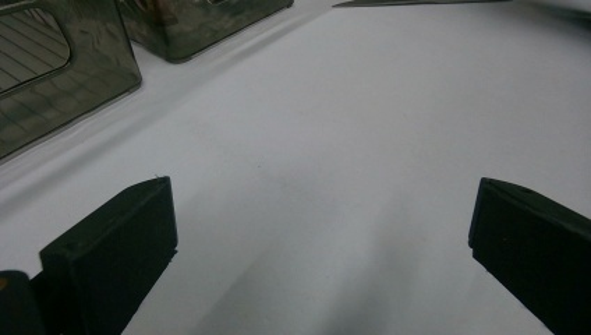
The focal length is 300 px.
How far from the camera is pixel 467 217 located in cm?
15.4

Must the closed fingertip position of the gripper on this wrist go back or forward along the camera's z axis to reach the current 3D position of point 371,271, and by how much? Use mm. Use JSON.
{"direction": "forward", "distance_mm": 19}

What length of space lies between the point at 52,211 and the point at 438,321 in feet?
0.573

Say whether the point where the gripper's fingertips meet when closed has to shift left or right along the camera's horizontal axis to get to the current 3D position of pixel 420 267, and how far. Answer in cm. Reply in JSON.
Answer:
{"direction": "right", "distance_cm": 4.6}

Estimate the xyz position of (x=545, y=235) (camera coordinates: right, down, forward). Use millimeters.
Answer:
(53, 14, 63)

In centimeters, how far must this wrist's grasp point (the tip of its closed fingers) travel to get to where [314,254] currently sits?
3.8

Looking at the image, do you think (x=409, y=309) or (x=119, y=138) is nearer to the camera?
(x=409, y=309)

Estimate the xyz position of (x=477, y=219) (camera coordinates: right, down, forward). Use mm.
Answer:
(49, 14, 81)

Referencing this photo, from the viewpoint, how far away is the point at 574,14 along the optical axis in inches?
13.48

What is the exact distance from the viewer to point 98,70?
0.167 m

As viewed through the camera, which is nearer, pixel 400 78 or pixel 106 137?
pixel 106 137

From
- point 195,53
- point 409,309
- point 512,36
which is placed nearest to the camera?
point 409,309

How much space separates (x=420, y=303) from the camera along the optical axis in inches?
4.92

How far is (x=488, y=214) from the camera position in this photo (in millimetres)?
77

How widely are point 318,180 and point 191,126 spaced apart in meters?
0.082

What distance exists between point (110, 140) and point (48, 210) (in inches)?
1.83

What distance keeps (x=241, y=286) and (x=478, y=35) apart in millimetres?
313

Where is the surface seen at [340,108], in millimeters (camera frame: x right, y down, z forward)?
(30, -39, 201)

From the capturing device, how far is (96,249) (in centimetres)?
5.6

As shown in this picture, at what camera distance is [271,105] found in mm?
197

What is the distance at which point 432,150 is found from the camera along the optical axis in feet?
0.602

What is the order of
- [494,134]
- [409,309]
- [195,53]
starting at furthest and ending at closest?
1. [195,53]
2. [494,134]
3. [409,309]

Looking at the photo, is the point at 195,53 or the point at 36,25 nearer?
the point at 36,25

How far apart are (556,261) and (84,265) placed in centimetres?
9.1

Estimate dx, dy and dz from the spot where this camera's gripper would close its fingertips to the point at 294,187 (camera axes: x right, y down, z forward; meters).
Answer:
(-0.010, 0.003, 0.043)

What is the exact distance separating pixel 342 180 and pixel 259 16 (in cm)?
17.8

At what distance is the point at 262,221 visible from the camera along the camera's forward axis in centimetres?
14.3
